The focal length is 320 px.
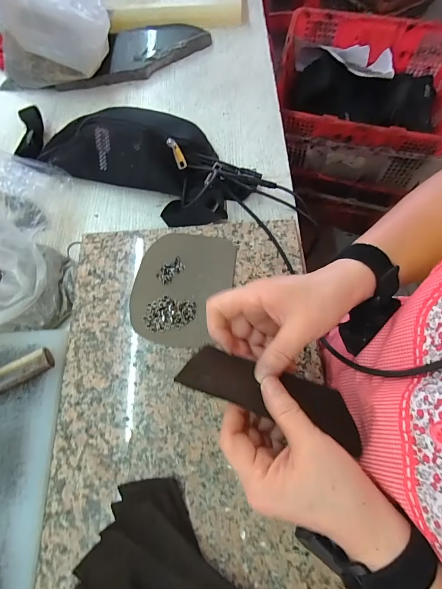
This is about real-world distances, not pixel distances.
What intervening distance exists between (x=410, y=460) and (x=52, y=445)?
331 mm

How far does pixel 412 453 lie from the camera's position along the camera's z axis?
20.0 cm

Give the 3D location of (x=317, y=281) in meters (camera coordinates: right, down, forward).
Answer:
(0.080, -0.011, 0.265)

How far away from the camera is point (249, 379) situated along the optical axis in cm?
25.8

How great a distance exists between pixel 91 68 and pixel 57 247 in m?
0.330

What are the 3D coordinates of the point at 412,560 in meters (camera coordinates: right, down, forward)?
(0.116, 0.161, 0.194)

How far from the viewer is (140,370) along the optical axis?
367 millimetres

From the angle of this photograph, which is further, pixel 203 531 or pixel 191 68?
pixel 191 68

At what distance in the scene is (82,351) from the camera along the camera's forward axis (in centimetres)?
37.9

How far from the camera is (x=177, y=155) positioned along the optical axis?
0.461m

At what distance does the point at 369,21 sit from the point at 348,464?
1134 millimetres

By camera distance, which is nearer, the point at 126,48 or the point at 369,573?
the point at 369,573

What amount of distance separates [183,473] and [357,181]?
0.978 metres

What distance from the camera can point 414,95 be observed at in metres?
0.877

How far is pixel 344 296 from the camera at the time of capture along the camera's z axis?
263mm

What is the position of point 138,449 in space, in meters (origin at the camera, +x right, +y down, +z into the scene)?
(-0.085, 0.161, 0.335)

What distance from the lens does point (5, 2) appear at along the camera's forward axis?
19.36 inches

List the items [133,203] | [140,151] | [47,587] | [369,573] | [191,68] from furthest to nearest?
[191,68]
[133,203]
[140,151]
[47,587]
[369,573]

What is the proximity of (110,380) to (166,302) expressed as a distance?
0.359ft

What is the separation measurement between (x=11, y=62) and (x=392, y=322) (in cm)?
75.3

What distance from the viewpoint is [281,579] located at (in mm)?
288

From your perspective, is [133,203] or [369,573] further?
[133,203]

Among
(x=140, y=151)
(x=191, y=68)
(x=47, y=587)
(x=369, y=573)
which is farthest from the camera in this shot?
(x=191, y=68)
